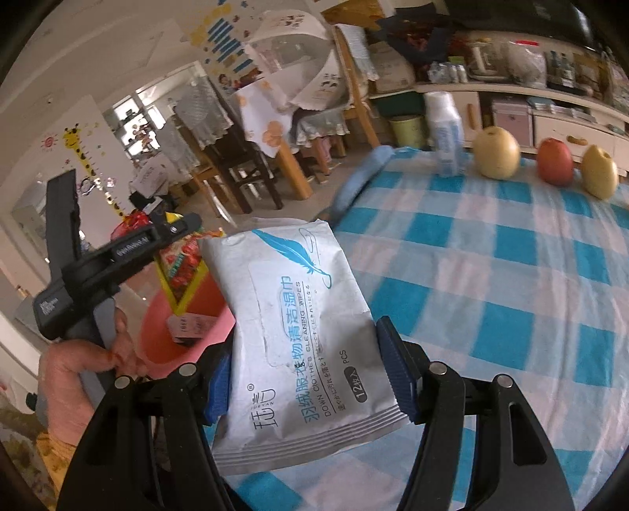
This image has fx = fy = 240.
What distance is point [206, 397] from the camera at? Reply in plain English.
Point [206, 397] sits about 2.5 inches away.

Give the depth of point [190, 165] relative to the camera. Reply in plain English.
The depth is 55.5 inches.

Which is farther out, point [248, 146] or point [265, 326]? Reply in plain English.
Point [248, 146] is deeper.

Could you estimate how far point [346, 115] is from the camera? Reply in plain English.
About 45.9 inches.

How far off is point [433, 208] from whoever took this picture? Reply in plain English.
11.6 inches or so.

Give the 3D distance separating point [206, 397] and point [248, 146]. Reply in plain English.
Roughly 54.1 inches in a straight line.

